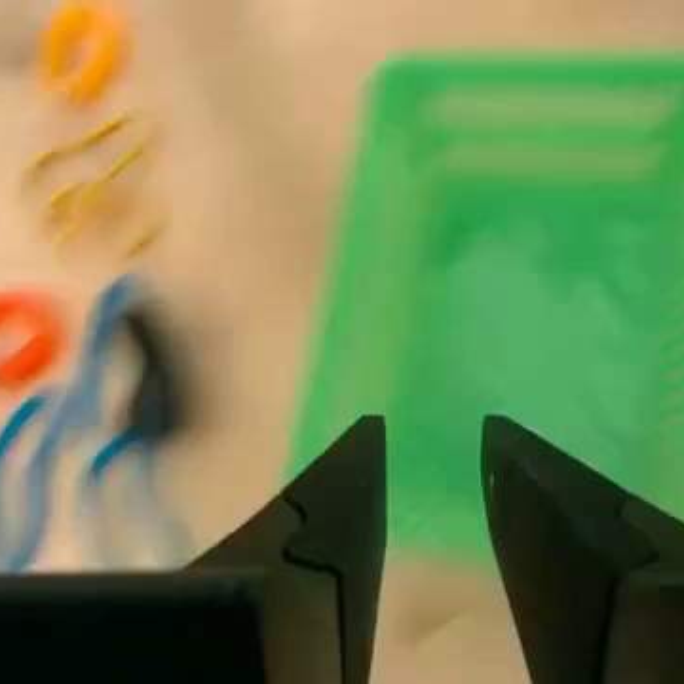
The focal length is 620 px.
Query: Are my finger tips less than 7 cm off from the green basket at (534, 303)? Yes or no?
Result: No.
